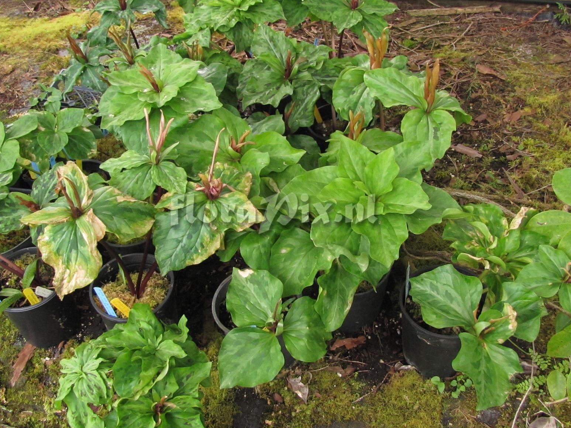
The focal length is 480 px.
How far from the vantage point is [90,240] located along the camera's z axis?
1502mm

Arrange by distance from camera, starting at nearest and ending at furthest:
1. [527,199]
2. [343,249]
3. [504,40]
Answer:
[343,249] → [527,199] → [504,40]

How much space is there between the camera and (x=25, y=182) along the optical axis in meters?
2.74

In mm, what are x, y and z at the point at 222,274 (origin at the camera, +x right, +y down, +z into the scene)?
(-330, 316, 2502)

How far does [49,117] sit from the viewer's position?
7.22 ft

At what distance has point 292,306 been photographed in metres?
1.71

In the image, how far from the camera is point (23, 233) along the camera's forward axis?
2.51 meters

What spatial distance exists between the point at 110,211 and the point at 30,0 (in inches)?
168

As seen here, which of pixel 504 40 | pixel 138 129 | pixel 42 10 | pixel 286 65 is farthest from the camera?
pixel 42 10

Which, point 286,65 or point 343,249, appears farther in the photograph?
point 286,65

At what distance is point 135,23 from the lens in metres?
4.15

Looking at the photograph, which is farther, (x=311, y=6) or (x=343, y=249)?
(x=311, y=6)

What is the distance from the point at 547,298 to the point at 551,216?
0.58 metres

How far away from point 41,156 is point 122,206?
2.70ft

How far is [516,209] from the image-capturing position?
264 centimetres

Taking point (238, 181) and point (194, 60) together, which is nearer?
point (238, 181)

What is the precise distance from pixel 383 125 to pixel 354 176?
805 millimetres

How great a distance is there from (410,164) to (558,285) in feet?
1.89

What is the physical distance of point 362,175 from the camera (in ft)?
5.08

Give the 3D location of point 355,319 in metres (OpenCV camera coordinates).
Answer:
(0.32, 0.47, 2.16)

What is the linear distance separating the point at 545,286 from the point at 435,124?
0.68 meters

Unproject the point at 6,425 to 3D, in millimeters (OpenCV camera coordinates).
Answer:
(-1217, 921, 2059)

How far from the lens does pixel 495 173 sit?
2839 mm
